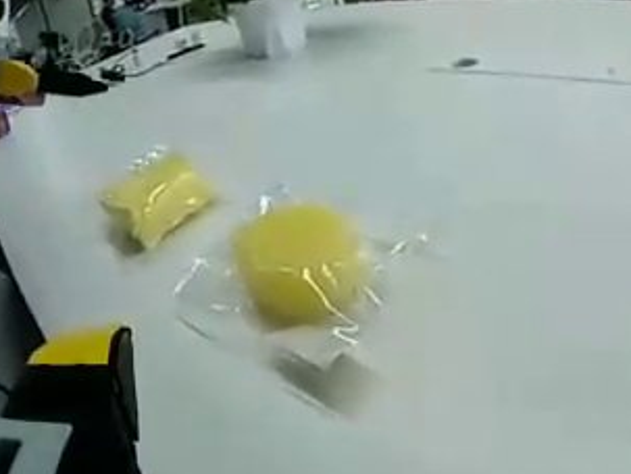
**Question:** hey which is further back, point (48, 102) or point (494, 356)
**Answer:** point (48, 102)

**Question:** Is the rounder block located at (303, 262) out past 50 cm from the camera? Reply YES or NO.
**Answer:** NO

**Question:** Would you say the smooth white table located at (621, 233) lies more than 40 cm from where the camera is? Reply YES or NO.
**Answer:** NO

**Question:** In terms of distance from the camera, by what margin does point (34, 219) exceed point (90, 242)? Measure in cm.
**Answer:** 7.9 cm

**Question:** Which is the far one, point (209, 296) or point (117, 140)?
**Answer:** point (117, 140)

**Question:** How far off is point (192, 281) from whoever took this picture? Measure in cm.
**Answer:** 32.5 cm

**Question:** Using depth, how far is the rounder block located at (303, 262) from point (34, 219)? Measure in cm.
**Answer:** 43.4 cm

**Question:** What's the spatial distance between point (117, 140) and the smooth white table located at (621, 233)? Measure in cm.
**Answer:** 68.6 cm

